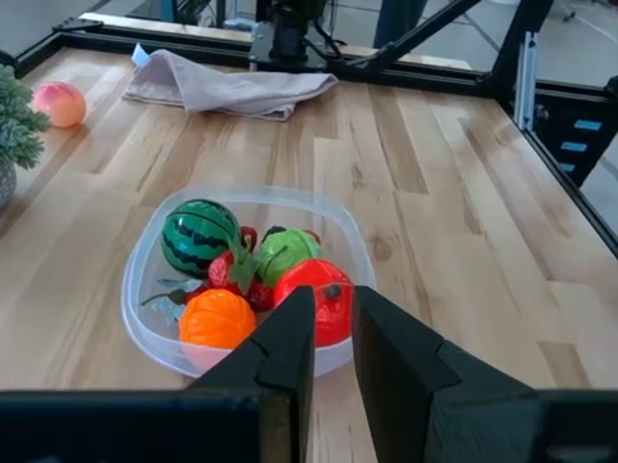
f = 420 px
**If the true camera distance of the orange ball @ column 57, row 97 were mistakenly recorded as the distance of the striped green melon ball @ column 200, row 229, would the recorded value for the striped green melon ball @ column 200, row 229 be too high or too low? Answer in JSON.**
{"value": "too high"}

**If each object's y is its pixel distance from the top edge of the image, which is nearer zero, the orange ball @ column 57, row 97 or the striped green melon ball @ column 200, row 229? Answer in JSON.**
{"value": "the orange ball"}

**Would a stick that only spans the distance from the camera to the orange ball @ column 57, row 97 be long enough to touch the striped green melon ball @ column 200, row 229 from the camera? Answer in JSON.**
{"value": "yes"}

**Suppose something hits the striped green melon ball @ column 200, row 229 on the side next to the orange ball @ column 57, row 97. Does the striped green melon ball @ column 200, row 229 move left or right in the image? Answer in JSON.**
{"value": "right"}

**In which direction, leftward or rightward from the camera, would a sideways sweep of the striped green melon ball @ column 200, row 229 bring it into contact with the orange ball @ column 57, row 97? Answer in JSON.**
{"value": "leftward"}

